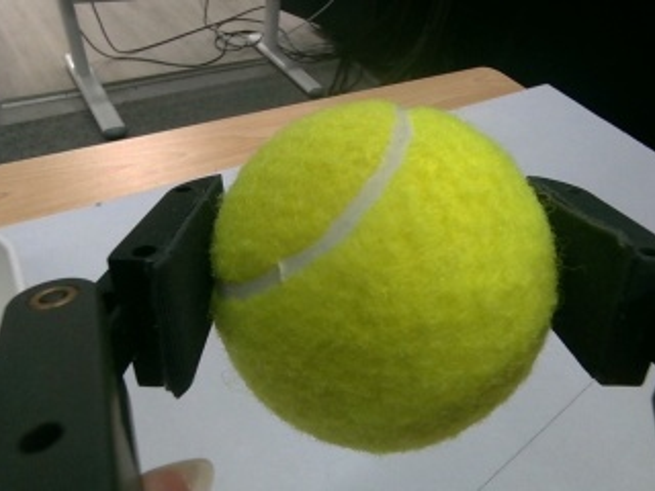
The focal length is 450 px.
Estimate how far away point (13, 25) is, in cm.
183.3
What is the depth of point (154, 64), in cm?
183.3
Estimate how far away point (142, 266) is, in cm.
7.3
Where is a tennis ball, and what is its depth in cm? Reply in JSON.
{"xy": [383, 246], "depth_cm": 7.1}
